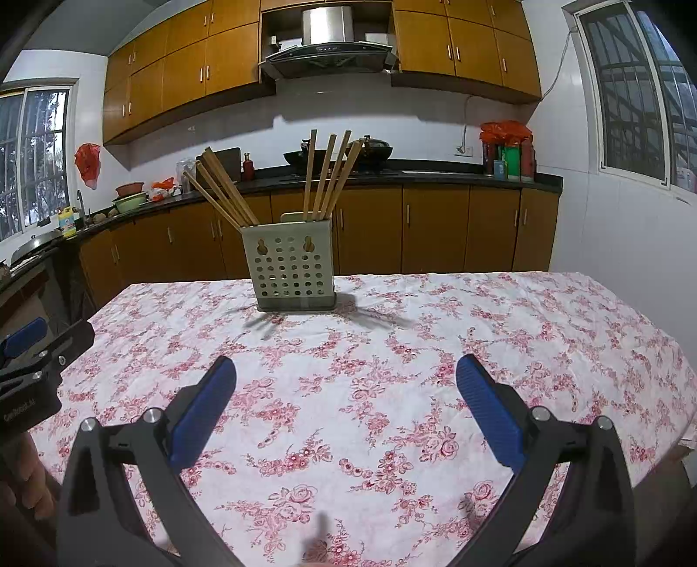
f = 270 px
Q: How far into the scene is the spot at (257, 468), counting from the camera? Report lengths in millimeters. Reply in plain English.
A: Measured from the camera, the spot at (257, 468) is 183 millimeters away.
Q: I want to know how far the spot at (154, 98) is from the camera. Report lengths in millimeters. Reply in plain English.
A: Measured from the camera, the spot at (154, 98) is 1282 millimeters away.
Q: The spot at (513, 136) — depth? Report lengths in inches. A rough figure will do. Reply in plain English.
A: Measured from the camera, the spot at (513, 136) is 59 inches away.
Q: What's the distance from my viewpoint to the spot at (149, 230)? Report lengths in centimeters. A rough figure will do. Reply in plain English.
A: Seen from the camera, the spot at (149, 230) lies at a depth of 154 centimeters.
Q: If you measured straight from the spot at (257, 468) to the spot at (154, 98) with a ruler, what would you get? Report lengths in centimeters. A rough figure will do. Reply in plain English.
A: Measured in 3D, the distance from the spot at (257, 468) to the spot at (154, 98) is 240 centimeters.
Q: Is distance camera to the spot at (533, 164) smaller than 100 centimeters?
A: Nope
